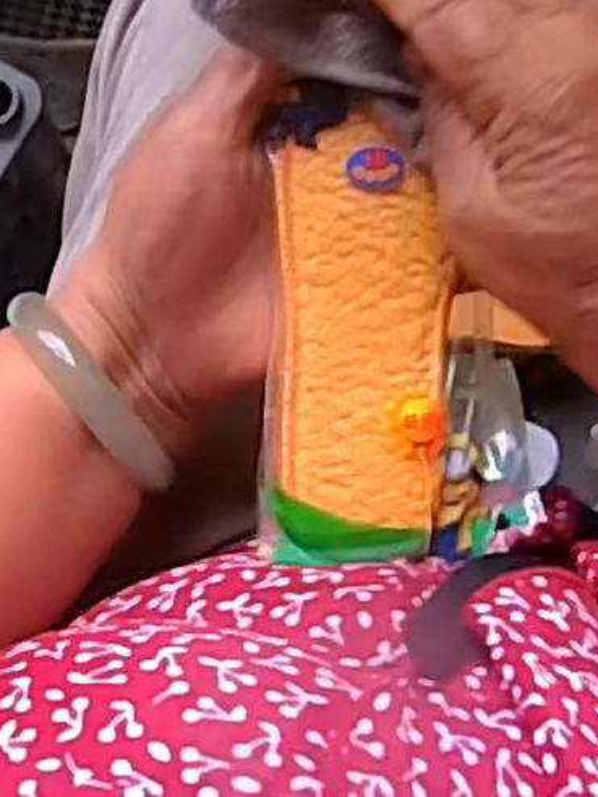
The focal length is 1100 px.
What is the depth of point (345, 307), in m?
0.32
